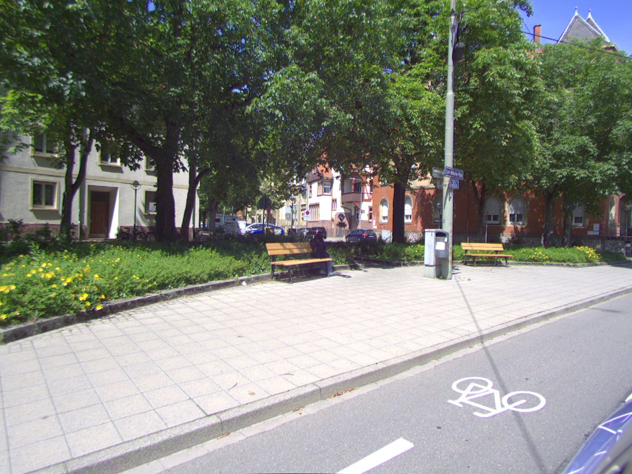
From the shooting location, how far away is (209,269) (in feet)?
25.2

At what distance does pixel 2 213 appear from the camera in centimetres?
2070

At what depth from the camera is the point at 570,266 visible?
16430 millimetres

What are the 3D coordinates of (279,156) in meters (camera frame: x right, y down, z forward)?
(-1.59, -3.38, 16.99)

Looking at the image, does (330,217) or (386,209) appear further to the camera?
(330,217)

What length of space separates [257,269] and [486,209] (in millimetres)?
32371

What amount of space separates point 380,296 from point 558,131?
18.8 m

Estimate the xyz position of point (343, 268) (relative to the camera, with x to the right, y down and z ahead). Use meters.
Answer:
(0.78, 0.89, 11.49)

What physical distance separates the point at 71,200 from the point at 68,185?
0.97 meters

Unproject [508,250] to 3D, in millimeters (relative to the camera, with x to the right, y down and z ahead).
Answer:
(8155, 542, 17088)

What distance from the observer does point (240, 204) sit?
76841 millimetres

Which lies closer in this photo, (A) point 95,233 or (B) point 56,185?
(B) point 56,185

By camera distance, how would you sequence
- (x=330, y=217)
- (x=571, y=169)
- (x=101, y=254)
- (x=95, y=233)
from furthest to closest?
(x=330, y=217)
(x=95, y=233)
(x=571, y=169)
(x=101, y=254)

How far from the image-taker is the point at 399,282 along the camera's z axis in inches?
381

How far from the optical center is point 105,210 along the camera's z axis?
1013 inches

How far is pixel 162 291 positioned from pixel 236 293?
4.20ft

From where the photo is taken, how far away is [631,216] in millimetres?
40280

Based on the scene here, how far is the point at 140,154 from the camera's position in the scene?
11.7m

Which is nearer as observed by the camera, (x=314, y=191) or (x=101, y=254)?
(x=101, y=254)

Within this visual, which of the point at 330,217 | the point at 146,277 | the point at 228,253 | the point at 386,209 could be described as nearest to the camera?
the point at 146,277

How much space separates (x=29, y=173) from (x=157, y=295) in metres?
21.3

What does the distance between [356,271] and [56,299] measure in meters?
7.75

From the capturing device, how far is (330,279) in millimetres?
9375
